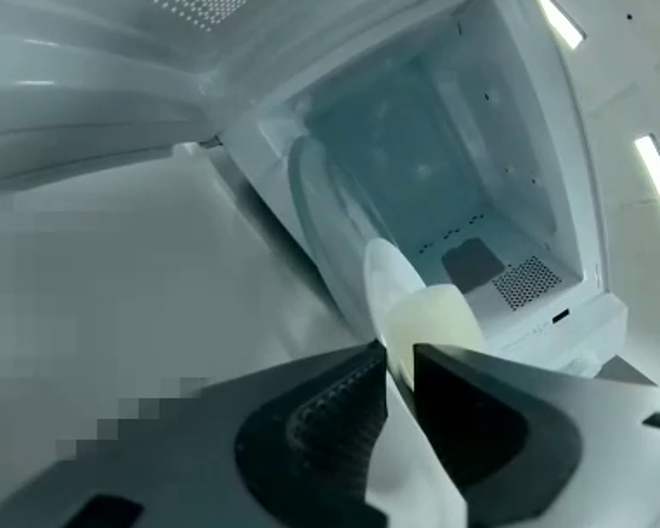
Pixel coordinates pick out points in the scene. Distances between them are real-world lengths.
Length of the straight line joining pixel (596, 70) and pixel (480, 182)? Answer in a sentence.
The vector from pixel (596, 70) to pixel (480, 182) has a length of 3395 millimeters.
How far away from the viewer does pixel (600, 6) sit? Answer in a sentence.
Relative to the camera, pixel (600, 6) sits at a depth of 818 millimeters.
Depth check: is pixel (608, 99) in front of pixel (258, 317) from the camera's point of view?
No
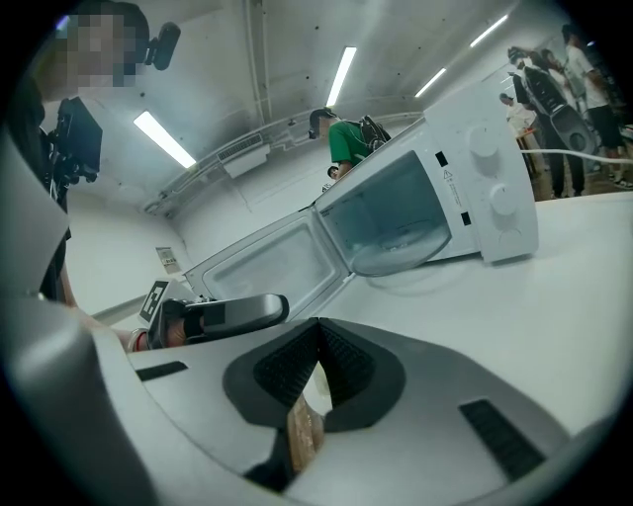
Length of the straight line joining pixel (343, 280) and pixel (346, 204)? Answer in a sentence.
The vector from pixel (343, 280) to pixel (346, 204) has a length of 257 millimeters.
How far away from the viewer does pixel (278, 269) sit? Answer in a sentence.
Relative to the camera, pixel (278, 269) sits at a depth of 349 millimeters.
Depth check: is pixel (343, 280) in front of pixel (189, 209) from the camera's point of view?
Yes
